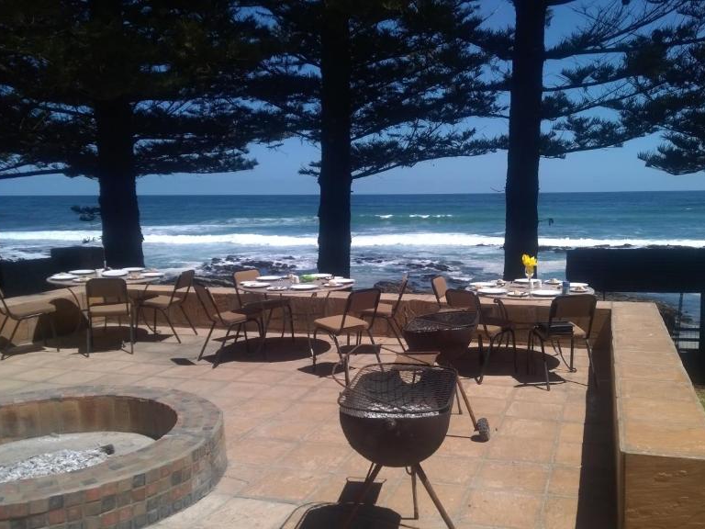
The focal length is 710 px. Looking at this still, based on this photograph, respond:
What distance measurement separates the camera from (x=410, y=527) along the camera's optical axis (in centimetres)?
256

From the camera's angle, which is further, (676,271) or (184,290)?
(676,271)

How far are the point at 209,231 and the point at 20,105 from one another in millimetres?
23882

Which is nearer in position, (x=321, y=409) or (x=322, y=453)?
(x=322, y=453)

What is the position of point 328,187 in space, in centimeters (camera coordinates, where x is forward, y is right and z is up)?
(934, -32, 101)

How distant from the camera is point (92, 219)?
14.8 meters

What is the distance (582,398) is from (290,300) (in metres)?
2.71

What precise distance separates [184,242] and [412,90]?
21869 millimetres

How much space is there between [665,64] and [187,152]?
7.86m

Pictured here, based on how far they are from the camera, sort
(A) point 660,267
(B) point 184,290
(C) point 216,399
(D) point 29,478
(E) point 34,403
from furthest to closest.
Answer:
1. (A) point 660,267
2. (B) point 184,290
3. (C) point 216,399
4. (E) point 34,403
5. (D) point 29,478

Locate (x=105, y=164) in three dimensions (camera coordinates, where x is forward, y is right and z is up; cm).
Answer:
(943, -322, 130)

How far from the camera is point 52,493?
2.40 meters

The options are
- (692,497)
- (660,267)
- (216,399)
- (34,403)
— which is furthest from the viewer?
(660,267)

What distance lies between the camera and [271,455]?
10.9 ft

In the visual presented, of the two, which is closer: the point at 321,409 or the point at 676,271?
the point at 321,409

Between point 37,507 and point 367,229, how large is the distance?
32.3m

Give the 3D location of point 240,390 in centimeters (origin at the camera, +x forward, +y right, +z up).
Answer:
(446, -70, -79)

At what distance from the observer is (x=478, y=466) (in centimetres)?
311

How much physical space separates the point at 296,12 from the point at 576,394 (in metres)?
6.92

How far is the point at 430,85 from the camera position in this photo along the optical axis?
1077 centimetres

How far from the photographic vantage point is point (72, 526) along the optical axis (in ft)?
8.00

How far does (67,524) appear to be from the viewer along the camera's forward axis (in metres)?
2.43

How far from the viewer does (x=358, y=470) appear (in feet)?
10.2
